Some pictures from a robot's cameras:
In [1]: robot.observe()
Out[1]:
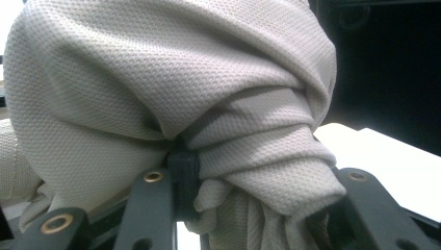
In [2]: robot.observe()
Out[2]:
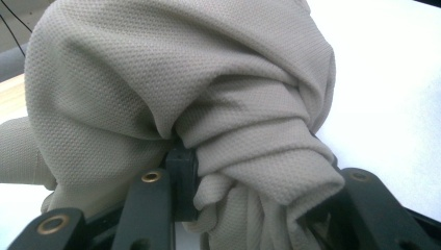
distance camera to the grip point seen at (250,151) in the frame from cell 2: 7 cm
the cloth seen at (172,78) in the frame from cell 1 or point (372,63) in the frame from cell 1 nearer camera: the cloth seen at (172,78) in the frame from cell 1
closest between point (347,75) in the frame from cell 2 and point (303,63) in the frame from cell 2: point (303,63) in the frame from cell 2
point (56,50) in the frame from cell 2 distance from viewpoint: 6 cm
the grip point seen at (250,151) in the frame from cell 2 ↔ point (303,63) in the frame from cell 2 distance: 3 cm
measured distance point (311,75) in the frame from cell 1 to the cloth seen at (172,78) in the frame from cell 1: 5 cm
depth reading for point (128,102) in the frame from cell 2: 7 cm
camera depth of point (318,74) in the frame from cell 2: 8 cm
